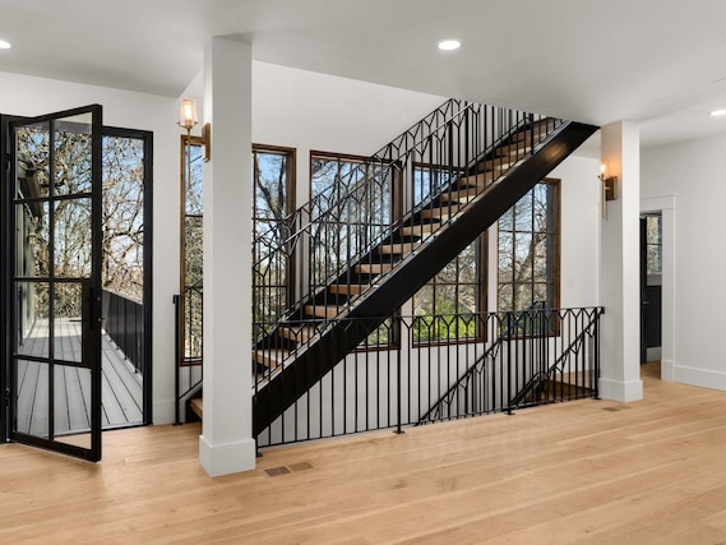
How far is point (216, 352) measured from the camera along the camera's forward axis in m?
3.33

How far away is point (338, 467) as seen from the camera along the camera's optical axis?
3.47m

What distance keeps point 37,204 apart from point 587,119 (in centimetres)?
476

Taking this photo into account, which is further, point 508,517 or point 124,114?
point 124,114

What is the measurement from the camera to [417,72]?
3.97 meters

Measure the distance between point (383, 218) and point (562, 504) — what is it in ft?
11.6

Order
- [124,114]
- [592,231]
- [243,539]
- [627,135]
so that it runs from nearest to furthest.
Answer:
[243,539] → [124,114] → [627,135] → [592,231]

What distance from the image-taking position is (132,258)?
16.0ft

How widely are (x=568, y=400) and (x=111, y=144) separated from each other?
4883 millimetres

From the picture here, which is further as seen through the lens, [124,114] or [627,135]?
[627,135]

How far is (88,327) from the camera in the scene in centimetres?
360

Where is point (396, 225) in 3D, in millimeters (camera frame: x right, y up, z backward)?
(329, 471, -5423)

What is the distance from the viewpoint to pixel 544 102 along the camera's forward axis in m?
4.68

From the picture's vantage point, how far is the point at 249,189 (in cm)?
341

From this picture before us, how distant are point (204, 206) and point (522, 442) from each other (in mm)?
2825

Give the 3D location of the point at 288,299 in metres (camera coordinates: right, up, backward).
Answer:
(-0.71, -0.26, -5.22)

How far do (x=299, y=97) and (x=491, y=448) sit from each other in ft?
12.0

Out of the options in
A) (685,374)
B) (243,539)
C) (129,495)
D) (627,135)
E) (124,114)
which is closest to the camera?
(243,539)

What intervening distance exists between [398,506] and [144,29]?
121 inches

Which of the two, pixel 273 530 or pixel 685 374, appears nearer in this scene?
pixel 273 530

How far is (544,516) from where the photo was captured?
9.22 feet

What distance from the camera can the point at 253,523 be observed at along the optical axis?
8.80ft

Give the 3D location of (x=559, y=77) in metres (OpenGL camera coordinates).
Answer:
(1.47, 1.46, -4.08)
